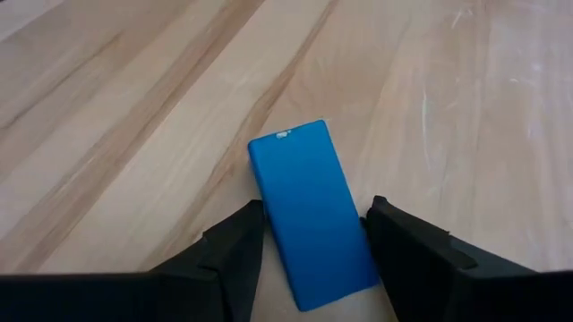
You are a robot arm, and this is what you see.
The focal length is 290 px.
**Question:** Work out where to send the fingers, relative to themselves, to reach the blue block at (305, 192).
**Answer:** 0.5 cm to the left, then 1.2 cm up, then 0.9 cm back

